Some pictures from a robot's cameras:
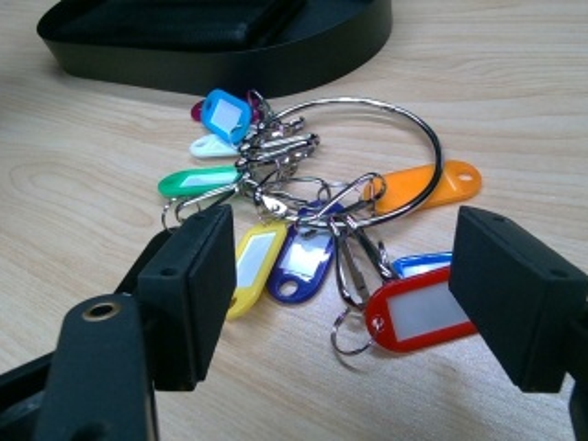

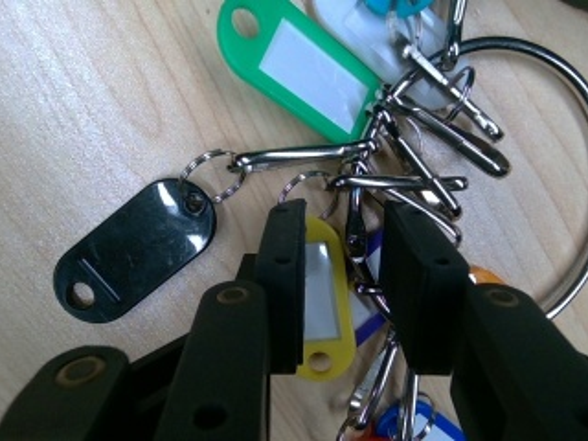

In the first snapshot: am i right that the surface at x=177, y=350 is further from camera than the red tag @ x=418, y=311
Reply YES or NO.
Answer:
NO
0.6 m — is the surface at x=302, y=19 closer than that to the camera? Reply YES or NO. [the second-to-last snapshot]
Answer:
YES
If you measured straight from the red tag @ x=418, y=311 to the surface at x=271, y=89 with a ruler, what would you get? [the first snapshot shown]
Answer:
Measured point to point, the red tag @ x=418, y=311 and the surface at x=271, y=89 are 0.160 m apart.
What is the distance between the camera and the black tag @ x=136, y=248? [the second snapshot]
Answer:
The range from the camera to the black tag @ x=136, y=248 is 0.107 m.
